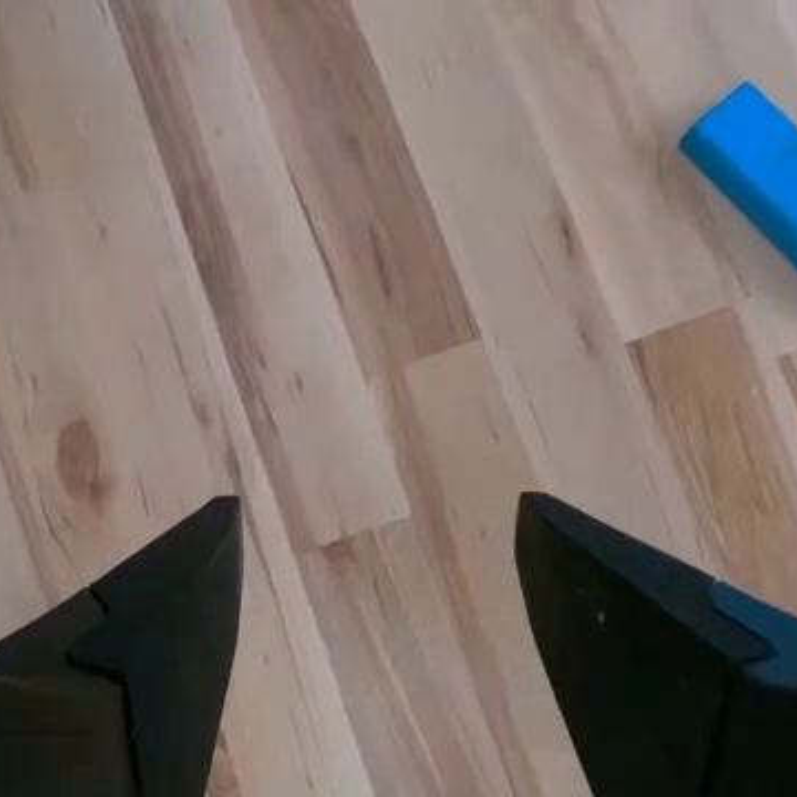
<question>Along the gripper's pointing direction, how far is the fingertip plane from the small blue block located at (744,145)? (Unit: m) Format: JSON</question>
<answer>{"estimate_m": 0.152}</answer>
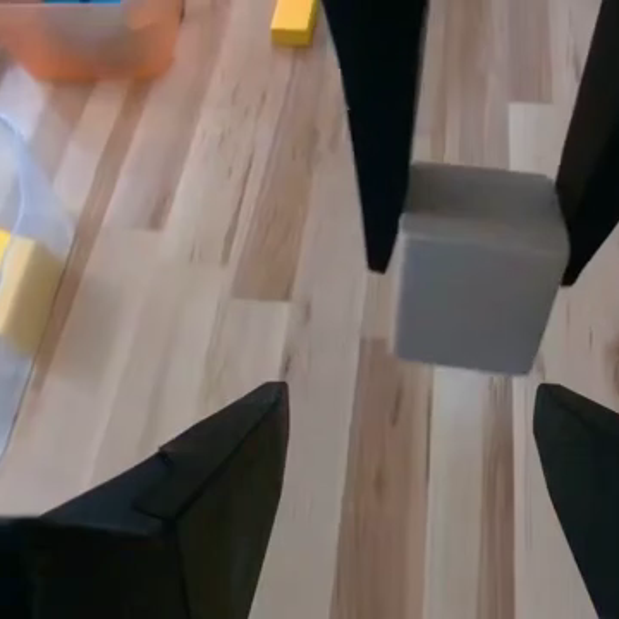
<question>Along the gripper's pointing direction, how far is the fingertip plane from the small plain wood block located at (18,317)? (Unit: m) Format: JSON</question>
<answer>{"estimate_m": 0.188}</answer>
